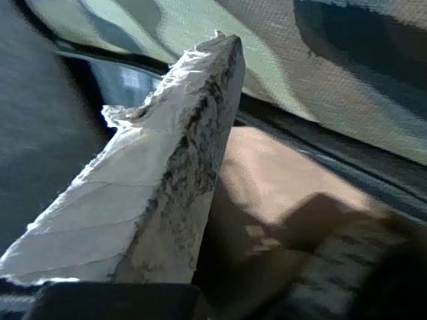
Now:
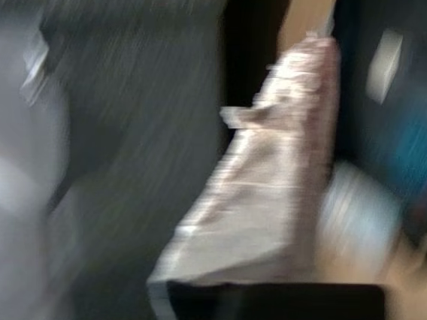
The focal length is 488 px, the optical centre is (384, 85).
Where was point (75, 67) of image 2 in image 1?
out of view
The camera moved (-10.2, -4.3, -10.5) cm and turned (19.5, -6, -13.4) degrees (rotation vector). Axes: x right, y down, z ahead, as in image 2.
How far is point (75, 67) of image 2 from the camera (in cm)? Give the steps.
Match in image 1: out of view, so can't triangulate
Estimated depth ≈ 56.1 cm
